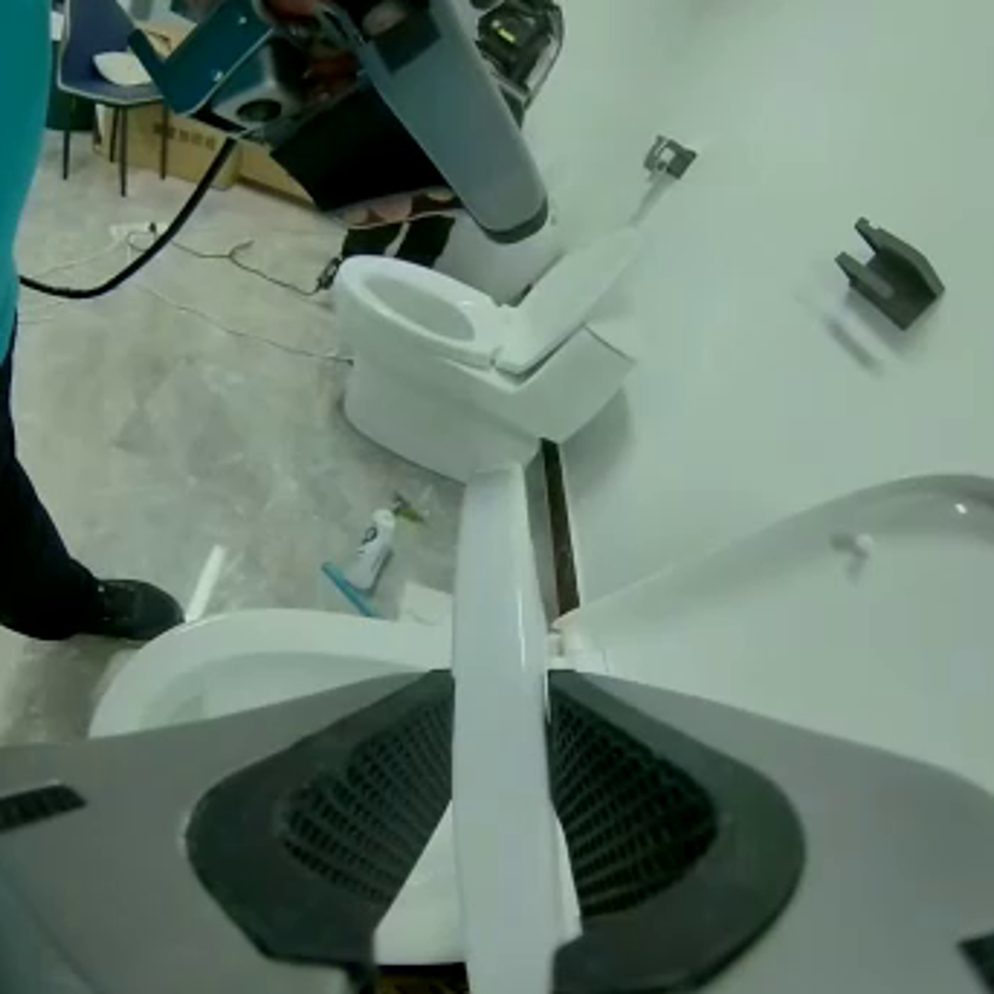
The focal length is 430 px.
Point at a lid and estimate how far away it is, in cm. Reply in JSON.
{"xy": [578, 279], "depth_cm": 101.9}
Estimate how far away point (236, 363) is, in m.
1.148
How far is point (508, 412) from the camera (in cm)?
109.6
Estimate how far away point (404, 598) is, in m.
0.967
